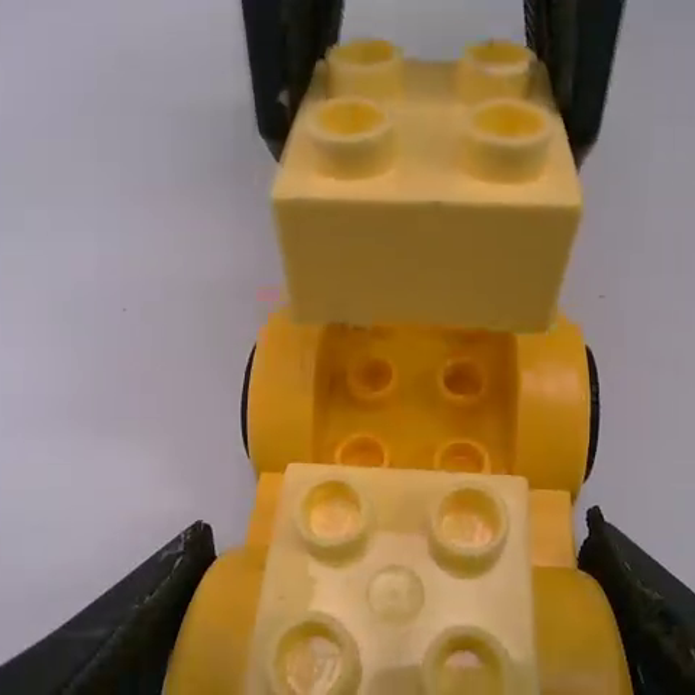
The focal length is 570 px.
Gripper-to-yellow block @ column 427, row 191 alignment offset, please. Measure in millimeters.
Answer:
4 millimeters right, then 61 millimeters up
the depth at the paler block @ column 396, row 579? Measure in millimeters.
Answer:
65 millimeters
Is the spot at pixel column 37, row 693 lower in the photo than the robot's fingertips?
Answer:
yes
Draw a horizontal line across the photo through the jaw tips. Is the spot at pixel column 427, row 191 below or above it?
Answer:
above
